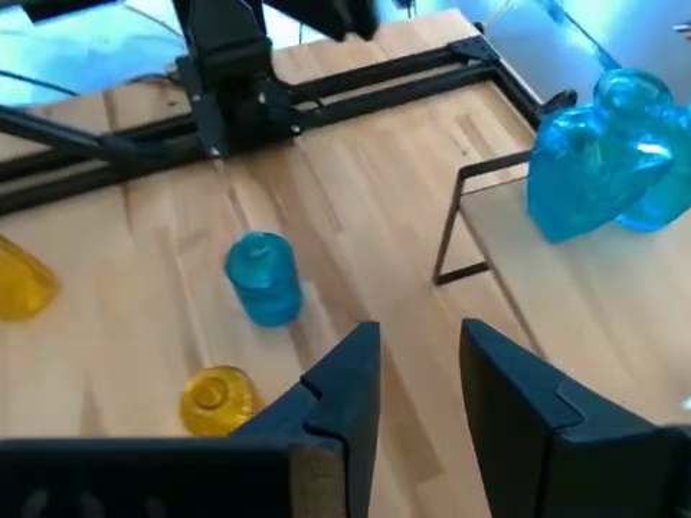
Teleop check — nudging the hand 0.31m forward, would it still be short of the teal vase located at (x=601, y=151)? No
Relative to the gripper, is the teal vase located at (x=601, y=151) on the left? No
